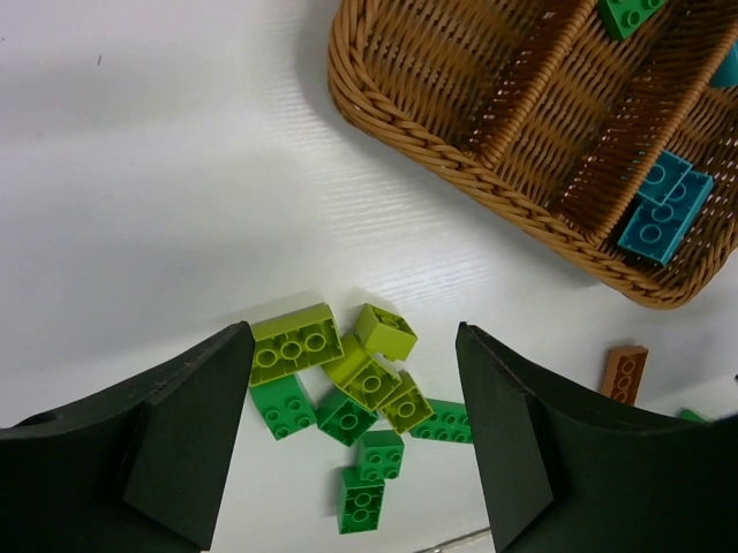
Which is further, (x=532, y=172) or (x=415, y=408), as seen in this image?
(x=415, y=408)

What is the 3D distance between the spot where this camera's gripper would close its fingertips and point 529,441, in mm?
76

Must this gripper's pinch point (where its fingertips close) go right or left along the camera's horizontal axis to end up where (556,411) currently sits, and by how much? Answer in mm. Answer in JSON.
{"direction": "right", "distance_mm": 37}

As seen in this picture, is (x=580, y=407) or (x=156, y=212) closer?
(x=580, y=407)

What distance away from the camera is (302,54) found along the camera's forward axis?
248mm

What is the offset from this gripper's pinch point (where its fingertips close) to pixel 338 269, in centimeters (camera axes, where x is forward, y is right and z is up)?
(14.8, -1.6, 2.4)

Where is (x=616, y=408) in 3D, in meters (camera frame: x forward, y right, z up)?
(0.078, 0.042, -0.023)

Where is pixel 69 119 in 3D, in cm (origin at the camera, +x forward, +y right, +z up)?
(23.0, -15.6, 8.1)

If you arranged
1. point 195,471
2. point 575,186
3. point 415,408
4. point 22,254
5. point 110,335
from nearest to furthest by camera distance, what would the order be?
point 195,471 → point 22,254 → point 110,335 → point 575,186 → point 415,408

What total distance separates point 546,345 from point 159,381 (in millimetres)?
330

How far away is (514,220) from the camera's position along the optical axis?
9.74 inches

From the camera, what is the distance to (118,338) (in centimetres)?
27.5

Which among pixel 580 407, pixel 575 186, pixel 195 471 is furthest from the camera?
pixel 575 186

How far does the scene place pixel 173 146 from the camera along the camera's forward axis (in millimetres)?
247

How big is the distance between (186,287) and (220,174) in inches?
2.85

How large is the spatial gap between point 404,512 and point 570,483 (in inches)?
14.42

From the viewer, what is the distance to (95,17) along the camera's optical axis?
0.718 ft

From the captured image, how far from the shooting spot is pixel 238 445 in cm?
32.4

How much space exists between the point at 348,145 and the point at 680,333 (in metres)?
0.346

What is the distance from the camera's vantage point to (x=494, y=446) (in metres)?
0.108

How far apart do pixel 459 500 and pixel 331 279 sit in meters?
0.249

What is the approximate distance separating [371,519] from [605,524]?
13.34 inches

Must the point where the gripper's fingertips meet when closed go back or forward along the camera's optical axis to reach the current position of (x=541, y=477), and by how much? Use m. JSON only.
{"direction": "back", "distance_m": 0.071}

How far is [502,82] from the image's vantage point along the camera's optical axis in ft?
0.881

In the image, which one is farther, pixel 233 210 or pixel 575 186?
pixel 575 186

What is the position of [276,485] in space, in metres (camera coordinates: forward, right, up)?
(0.344, -0.074, -0.160)

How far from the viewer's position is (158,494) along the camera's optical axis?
0.085 meters
